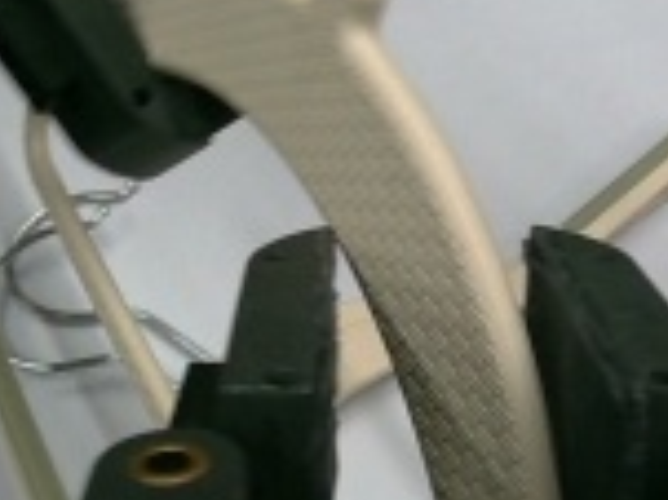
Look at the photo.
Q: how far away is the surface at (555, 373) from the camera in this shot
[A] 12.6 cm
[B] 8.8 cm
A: [B] 8.8 cm
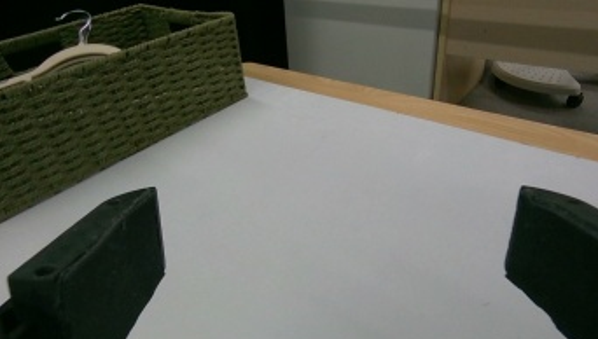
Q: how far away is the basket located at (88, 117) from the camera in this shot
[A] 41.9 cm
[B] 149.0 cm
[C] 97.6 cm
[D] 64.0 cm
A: [A] 41.9 cm
